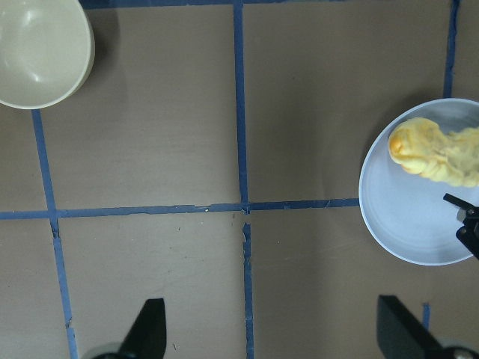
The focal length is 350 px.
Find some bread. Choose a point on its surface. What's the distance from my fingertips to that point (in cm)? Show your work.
Where the fingertips would meet: pixel (268, 305), depth: about 16.0 cm
Bread: pixel (429, 153), depth: about 37.6 cm
Ahead = object depth - fingertip depth = 37.6 - 16.0 = 21.6 cm
Right of the fingertips: about 19.2 cm
Down from the fingertips: about -8.7 cm
Total distance = sqrt(ahead^2 + right^2 + down^2) = sqrt(21.6^2 + 19.2^2 + (-8.7)^2) = 30.2 cm
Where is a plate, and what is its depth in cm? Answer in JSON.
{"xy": [408, 217], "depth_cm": 43.5}
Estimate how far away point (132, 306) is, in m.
0.460
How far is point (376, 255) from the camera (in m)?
0.450
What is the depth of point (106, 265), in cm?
44.7
